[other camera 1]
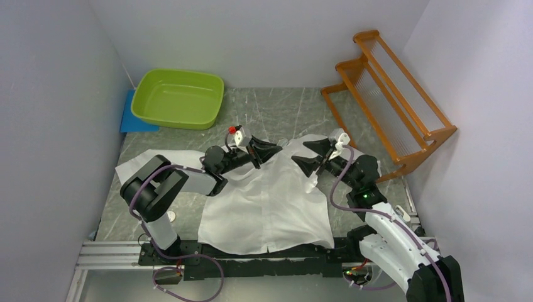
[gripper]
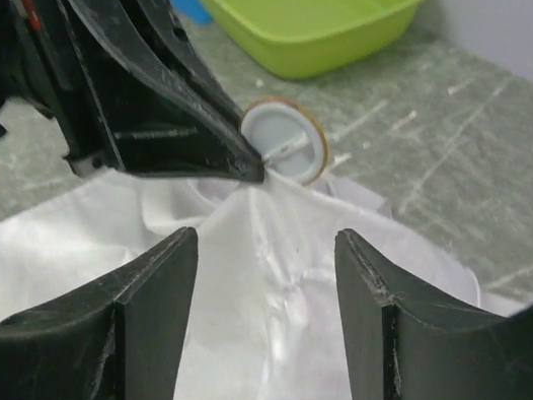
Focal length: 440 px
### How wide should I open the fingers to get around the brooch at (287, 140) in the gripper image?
Around 0.042 m

